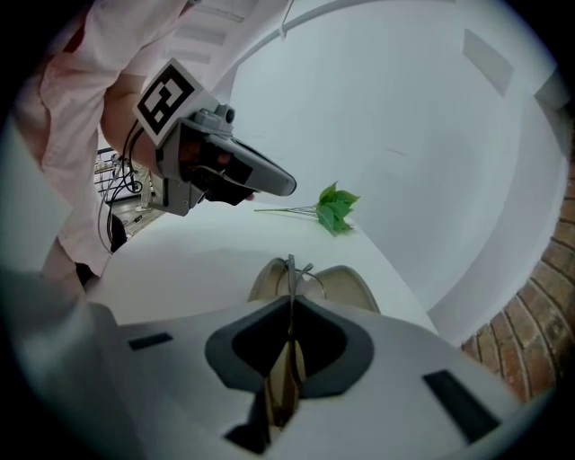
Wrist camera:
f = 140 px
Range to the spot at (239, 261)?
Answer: Estimated at 227 millimetres.
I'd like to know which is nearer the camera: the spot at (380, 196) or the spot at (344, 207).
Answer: I'd say the spot at (344, 207).
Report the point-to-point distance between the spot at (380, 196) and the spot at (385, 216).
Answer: That's roughly 89 millimetres.
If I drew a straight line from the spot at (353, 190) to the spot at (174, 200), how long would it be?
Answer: They're about 632 millimetres apart.
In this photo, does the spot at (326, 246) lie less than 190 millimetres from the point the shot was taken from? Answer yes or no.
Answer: no
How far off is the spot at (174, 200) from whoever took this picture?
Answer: The spot at (174, 200) sits about 133 millimetres away.
